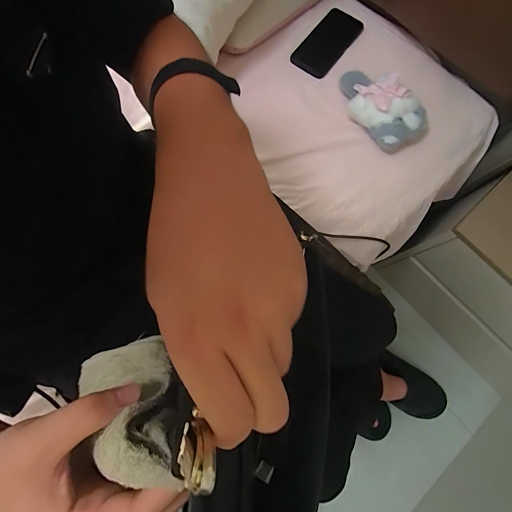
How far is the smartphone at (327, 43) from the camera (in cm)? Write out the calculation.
Edges: (350, 15), (303, 70)
Physical span across the line of sight ≈ 15.0 cm
Apparent span = √((350 − 303)² + (70 − 15)²) = 72 px
Focal length ≈ 320 px
Depth = focal length × physical span ÷ apparent span = 320 × 15.0 ÷ 72 = 66.7 cm
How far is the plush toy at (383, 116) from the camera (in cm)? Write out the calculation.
Edges: (350, 70), (413, 143)
Physical span across the line of sight ≈ 17.5 cm
Apparent span = √((413 − 350)² + (143 − 70)²) = 96 px
Depth = focal length × physical span ÷ apparent span = 320 × 17.5 ÷ 96 = 58.3 cm
